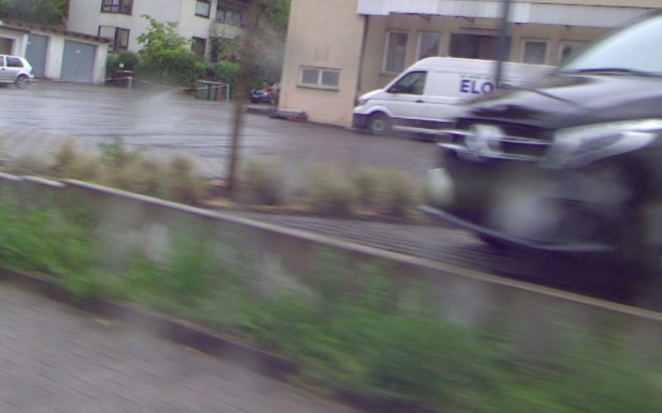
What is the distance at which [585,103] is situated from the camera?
4.17 meters

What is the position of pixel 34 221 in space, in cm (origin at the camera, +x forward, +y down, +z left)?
(576, 10, 224)

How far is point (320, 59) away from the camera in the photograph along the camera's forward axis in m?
26.7

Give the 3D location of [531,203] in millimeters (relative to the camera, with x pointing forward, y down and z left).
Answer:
(4212, -20, -1101)

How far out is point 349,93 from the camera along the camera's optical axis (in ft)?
85.9

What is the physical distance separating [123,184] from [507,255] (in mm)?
2961

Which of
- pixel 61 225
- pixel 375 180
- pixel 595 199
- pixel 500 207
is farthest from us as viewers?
pixel 375 180

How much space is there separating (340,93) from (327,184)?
19882mm

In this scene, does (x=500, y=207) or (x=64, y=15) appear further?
(x=64, y=15)

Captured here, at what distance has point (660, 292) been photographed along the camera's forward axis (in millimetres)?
4011

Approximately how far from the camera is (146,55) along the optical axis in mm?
50761

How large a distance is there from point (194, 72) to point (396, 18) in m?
21.6

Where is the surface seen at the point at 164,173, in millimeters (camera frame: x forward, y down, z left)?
(6528, -281, 1428)

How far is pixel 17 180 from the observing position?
652 cm

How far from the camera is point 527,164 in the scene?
14.0ft

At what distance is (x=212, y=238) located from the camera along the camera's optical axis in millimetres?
4919

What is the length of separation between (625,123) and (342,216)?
2.84m

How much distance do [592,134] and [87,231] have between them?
352 centimetres

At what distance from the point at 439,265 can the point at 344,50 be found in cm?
2222

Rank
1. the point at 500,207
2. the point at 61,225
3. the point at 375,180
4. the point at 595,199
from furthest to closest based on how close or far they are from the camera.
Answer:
the point at 375,180, the point at 61,225, the point at 500,207, the point at 595,199

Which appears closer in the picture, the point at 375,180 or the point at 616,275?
the point at 616,275

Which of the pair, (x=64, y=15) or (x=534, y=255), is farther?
(x=64, y=15)

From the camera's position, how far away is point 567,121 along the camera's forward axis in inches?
164
